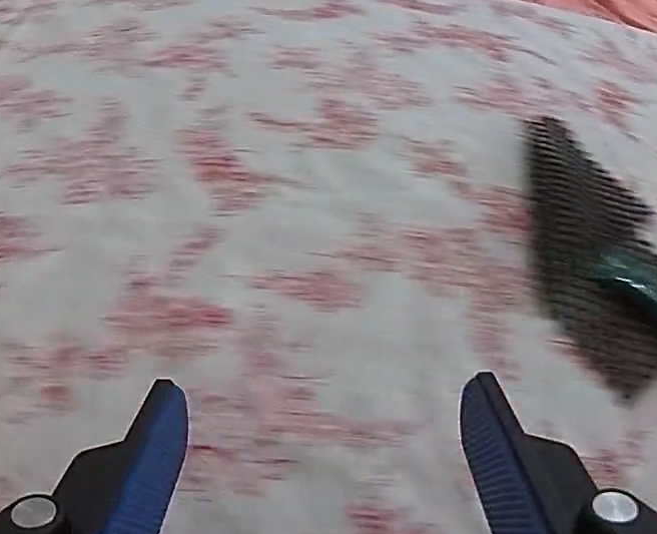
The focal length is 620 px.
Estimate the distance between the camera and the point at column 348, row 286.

220mm

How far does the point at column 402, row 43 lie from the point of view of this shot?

352mm

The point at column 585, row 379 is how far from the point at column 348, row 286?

92mm

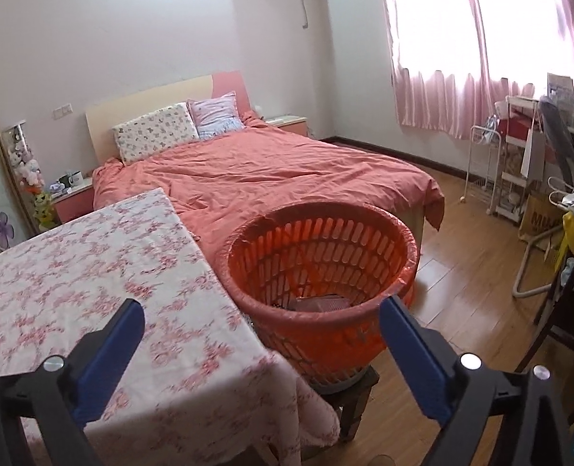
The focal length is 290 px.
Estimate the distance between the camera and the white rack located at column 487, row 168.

1900mm

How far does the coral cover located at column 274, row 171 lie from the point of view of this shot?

1429mm

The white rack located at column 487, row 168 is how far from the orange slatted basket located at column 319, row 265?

2106mm

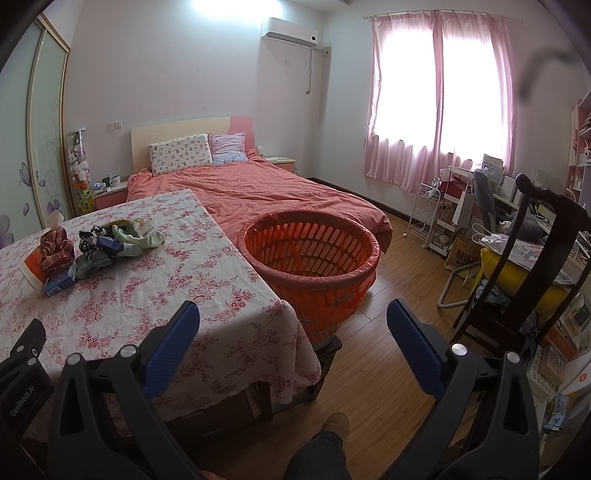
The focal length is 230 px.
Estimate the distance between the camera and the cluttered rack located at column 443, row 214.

1771mm

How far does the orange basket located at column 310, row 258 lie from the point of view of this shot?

608mm

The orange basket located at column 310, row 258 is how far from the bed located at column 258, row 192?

1029mm

